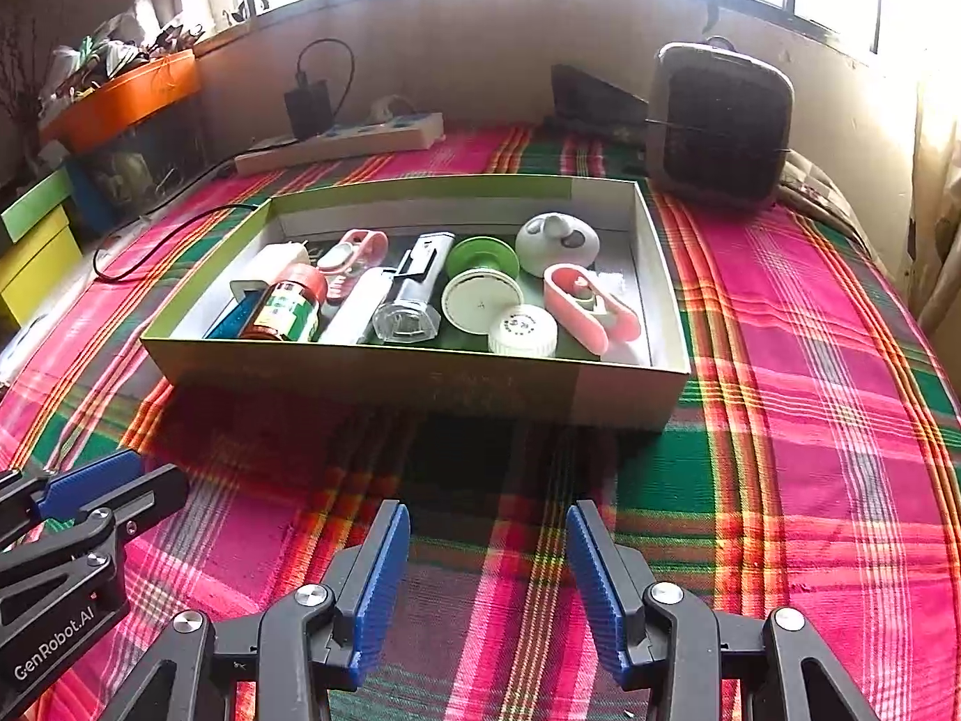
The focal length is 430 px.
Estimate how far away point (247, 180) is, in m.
0.40
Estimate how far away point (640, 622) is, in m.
0.07
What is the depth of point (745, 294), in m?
0.21
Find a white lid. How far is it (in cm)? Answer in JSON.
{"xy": [523, 331], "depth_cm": 16.4}
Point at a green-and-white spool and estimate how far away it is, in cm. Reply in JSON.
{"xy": [483, 279], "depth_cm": 16.6}
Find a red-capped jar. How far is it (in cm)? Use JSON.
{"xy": [288, 307], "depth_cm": 16.8}
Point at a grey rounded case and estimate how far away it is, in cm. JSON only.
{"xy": [557, 240], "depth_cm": 20.3}
